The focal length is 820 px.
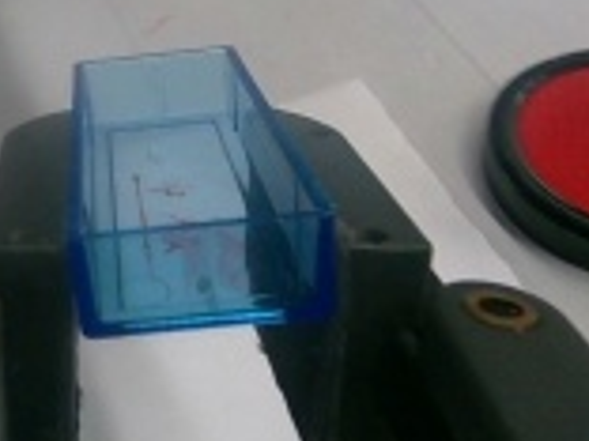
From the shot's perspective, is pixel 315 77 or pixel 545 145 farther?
pixel 315 77

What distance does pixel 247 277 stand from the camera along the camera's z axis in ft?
0.261

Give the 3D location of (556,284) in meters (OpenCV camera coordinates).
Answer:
(0.061, 0.015, 0.221)

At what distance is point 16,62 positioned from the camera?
26.4cm

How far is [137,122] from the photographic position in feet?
0.411

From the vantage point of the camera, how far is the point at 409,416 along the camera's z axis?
0.271 feet

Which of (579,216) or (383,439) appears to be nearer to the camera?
(383,439)

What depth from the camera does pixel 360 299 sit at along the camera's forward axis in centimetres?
8.0

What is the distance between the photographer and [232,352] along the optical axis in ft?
0.682

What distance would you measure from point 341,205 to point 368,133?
165 mm

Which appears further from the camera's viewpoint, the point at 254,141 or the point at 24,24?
the point at 24,24

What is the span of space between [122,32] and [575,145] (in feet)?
0.463

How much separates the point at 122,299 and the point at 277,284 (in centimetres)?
1.5

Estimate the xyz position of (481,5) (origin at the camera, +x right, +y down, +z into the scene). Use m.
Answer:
(0.058, -0.070, 0.279)

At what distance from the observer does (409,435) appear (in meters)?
0.083

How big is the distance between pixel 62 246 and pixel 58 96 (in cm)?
19.3

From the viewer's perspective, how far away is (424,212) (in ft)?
0.763

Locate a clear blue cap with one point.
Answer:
(183, 179)
